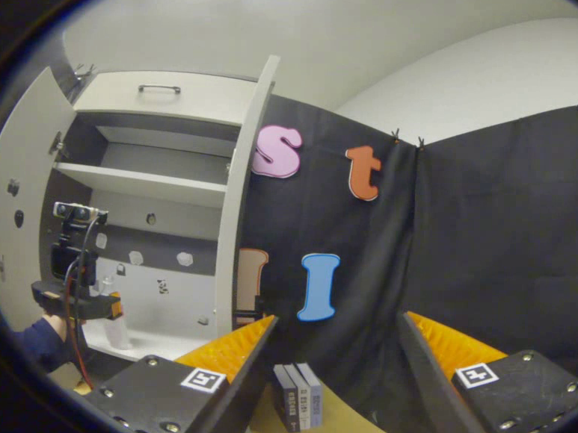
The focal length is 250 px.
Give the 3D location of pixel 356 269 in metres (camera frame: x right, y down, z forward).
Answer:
(0.262, 0.239, 0.897)

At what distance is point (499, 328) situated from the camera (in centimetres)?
47.4

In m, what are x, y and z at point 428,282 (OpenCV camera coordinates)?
(0.544, 0.307, 0.802)

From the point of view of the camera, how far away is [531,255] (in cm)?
44.8

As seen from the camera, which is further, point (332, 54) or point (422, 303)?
point (332, 54)

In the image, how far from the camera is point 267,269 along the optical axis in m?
0.808

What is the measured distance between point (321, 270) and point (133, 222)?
0.680 meters

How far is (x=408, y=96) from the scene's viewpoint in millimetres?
1220

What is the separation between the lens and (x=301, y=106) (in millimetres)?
940

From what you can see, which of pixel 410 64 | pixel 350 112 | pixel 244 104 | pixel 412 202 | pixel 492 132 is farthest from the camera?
pixel 350 112

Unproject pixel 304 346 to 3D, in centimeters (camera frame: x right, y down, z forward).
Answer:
(3.7, 58.7, 82.3)

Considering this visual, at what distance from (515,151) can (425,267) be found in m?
0.650

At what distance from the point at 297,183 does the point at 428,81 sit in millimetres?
1180

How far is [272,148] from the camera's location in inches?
33.40

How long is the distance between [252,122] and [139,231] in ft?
1.995

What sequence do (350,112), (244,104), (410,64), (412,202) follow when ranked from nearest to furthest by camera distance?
1. (244,104)
2. (412,202)
3. (410,64)
4. (350,112)

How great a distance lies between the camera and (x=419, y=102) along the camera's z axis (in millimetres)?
1127

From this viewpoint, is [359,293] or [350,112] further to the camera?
[350,112]

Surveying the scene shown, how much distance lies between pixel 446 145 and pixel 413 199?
0.336 meters

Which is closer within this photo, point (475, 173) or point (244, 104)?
point (244, 104)

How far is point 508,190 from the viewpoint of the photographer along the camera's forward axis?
56.5cm

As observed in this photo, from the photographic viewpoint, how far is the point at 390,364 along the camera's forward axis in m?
0.846

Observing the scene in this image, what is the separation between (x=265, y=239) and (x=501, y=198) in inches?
33.88
